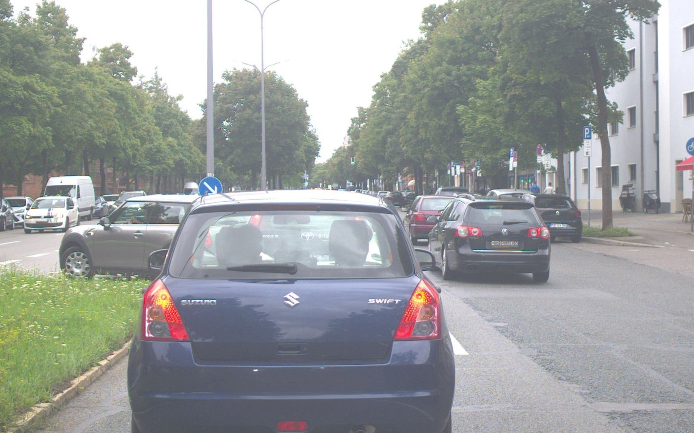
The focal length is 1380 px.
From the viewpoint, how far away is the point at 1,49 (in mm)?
59176

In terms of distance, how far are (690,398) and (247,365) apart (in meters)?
4.64

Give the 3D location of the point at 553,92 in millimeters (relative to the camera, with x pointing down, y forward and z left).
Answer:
(-4173, 46812, -6979)

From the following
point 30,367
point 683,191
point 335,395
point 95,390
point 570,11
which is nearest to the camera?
point 335,395

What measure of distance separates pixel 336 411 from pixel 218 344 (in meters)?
0.66

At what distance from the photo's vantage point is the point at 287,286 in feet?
22.2

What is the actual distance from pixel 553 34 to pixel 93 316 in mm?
29397

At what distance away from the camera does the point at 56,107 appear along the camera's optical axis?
2566 inches

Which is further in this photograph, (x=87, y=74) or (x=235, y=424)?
(x=87, y=74)

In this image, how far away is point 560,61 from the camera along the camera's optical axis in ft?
139

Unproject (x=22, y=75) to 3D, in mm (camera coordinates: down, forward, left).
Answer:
(-6405, 63116, 14789)

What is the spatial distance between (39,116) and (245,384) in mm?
58828

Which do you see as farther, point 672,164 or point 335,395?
point 672,164

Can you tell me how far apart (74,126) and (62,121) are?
88cm

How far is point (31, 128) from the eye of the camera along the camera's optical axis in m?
63.1

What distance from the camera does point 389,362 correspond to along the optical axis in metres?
6.81

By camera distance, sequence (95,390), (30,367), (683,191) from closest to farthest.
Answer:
(30,367), (95,390), (683,191)

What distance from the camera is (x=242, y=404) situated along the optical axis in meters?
6.49

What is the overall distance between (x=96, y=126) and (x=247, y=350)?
74.2 m

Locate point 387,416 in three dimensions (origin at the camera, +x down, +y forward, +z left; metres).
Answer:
(0.97, 6.73, -0.20)

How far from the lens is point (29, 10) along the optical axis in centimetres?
6526

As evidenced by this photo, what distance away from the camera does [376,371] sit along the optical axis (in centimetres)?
673

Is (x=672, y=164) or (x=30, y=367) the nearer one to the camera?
(x=30, y=367)
